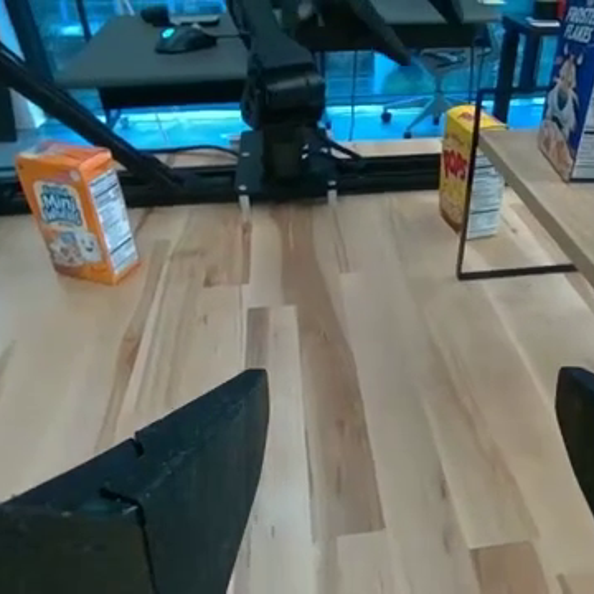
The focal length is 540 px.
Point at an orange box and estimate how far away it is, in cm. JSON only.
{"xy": [66, 172], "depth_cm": 45.4}
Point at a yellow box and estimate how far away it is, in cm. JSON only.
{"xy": [484, 220], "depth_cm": 58.0}
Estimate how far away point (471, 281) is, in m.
0.528
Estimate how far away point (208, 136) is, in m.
0.829
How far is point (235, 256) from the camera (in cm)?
56.2
